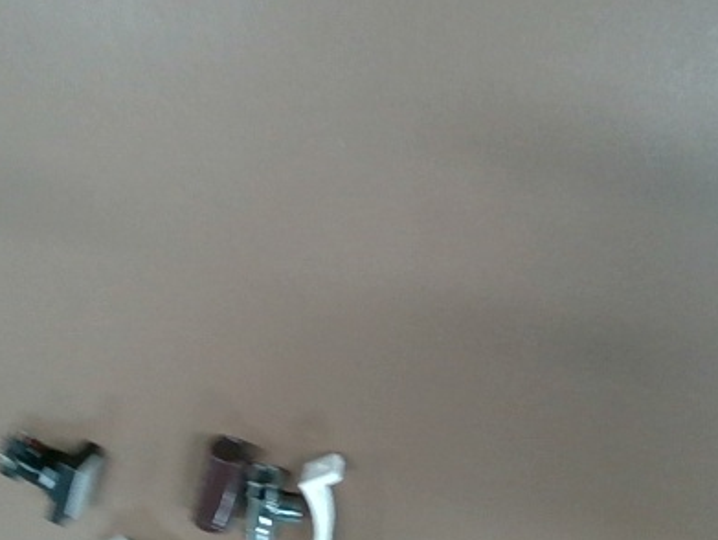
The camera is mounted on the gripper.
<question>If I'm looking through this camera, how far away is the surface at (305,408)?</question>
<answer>Approx. 18.5 in</answer>
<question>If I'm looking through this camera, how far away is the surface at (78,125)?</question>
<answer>Approx. 16.3 in</answer>
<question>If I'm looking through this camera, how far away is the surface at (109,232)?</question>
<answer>Approx. 17.1 in</answer>
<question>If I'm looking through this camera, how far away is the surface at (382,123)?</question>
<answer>Approx. 16.2 in</answer>
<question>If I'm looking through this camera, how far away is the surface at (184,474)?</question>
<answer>Approx. 19.2 in</answer>
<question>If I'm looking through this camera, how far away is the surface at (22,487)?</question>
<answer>Approx. 19.4 in</answer>
